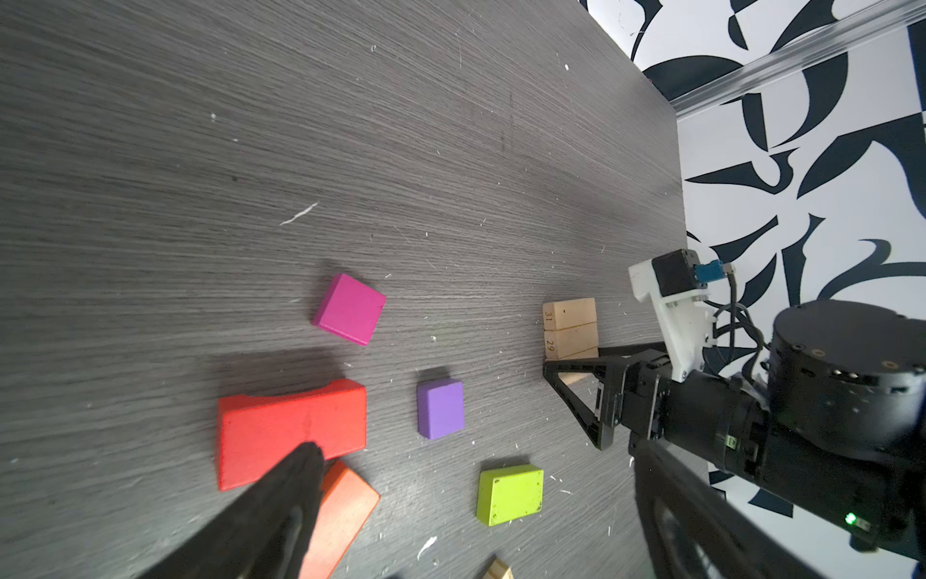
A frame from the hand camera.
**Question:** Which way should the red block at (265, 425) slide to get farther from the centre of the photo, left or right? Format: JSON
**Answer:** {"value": "left"}

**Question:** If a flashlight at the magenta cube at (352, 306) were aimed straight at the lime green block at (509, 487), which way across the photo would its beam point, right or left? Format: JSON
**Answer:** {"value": "right"}

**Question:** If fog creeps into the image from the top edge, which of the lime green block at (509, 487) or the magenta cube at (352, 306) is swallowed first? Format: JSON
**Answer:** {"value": "the magenta cube"}

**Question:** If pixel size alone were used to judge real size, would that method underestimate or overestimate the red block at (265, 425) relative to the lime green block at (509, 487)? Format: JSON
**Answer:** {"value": "overestimate"}

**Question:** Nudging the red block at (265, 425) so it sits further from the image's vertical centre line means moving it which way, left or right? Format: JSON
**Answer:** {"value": "left"}

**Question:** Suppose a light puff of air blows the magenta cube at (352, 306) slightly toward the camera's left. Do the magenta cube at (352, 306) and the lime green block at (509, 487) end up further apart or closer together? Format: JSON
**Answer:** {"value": "further apart"}

